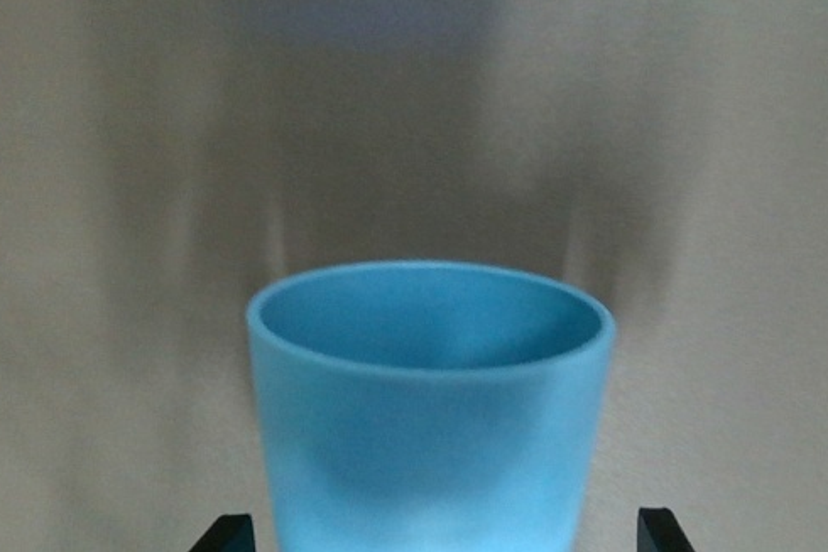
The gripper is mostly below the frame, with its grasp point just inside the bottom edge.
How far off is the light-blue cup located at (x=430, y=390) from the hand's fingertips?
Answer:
approx. 6.3 cm
